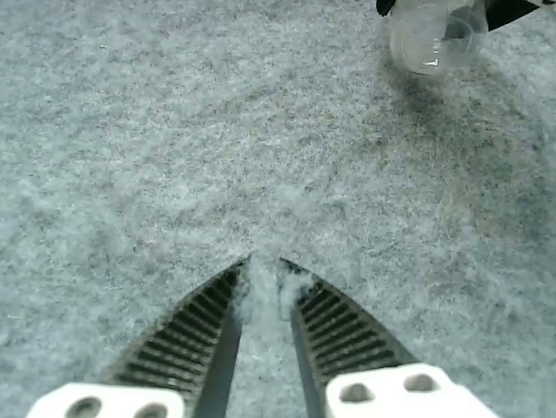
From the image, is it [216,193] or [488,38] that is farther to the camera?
[488,38]

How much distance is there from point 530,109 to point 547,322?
4.27 inches

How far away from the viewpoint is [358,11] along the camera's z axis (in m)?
0.23

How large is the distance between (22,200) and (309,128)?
13.1cm

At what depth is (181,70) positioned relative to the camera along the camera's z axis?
203 millimetres

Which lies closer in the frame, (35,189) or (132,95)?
(35,189)

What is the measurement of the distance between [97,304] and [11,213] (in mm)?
55

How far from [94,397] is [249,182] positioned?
0.396 feet

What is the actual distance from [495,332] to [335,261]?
71 millimetres

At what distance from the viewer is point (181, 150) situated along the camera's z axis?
18.7 centimetres

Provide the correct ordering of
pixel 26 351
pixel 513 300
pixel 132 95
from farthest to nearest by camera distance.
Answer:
pixel 132 95 → pixel 513 300 → pixel 26 351

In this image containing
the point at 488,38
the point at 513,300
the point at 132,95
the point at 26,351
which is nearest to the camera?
the point at 26,351

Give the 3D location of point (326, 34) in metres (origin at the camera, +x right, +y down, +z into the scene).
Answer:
(0.026, -0.094, 0.219)

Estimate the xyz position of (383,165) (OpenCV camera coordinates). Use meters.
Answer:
(0.050, -0.021, 0.192)

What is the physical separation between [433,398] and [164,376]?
54 millimetres

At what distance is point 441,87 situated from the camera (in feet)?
0.70

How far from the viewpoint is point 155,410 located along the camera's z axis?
0.240 ft

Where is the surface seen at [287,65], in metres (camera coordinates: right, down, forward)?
(0.005, -0.074, 0.209)

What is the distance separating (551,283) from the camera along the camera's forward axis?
0.580 feet

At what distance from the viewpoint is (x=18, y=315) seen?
15.6 centimetres

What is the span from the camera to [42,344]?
153 mm

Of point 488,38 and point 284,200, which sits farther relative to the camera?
point 488,38

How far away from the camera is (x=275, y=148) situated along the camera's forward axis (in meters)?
0.19
